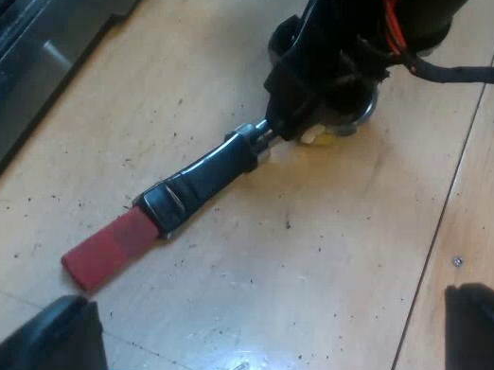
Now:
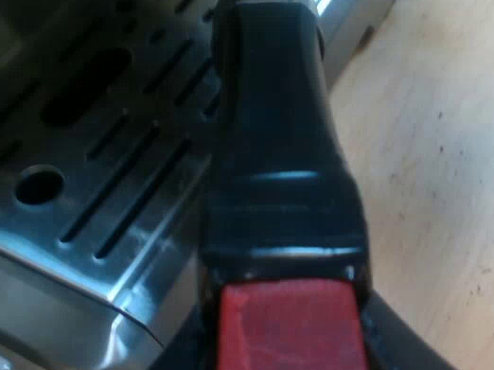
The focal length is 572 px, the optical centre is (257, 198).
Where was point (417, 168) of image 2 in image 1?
[151, 152]
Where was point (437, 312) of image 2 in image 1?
[143, 283]
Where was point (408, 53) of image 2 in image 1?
[162, 37]
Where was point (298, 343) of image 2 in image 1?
out of view
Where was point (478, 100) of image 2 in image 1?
[216, 88]
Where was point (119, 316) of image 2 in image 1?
out of view
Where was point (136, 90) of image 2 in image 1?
out of view
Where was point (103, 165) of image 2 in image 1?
out of view
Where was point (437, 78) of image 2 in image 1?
[185, 64]
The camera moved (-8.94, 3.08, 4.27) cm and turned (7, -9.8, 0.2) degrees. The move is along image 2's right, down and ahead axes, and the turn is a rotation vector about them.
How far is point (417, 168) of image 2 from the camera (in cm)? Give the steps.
Same point in image 1: (151, 152)
Lens distortion: small
With the camera's turn undone = (151, 152) rotated by (-7, 9.8, -0.2) degrees = (250, 223)
Disparity in x = 250 − 417 = -167 px
Pixels from centre = 250 − 257 = -7 px
Depth = (focal length × move right − pixels from centre × move ahead) ÷ disparity = (572 × (-8.94) − (-7) × 4.27) ÷ (-167) = (-5113.68 − (-29.89)) ÷ (-167) = -5083.79 ÷ (-167) = 30.4 cm
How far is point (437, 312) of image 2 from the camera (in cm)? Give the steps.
Same point in image 1: (143, 283)
Lens distortion: small
With the camera's turn undone = (143, 283) rotated by (-7, 9.8, -0.2) degrees = (241, 354)
Disparity in x = 241 − 437 = -196 px
Pixels from centre = 241 − 257 = -16 px
Depth = (focal length × move right − pixels from centre × move ahead) ÷ disparity = (572 × (-8.94) − (-16) × 4.27) ÷ (-196) = (-5113.68 − (-68.32)) ÷ (-196) = -5045.36 ÷ (-196) = 25.7 cm
